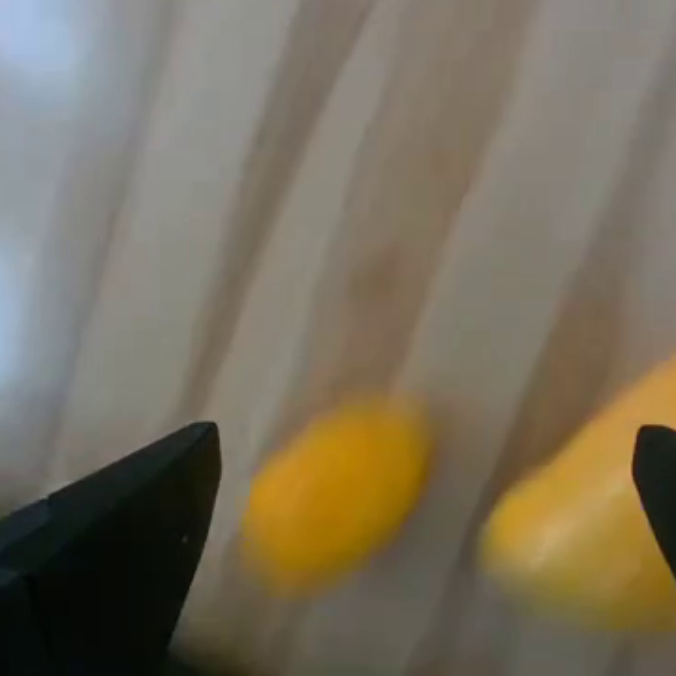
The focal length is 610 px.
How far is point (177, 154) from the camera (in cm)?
28.3
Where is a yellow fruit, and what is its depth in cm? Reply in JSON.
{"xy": [338, 485], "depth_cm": 23.9}
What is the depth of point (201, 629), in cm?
30.2
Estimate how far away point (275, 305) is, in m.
0.280
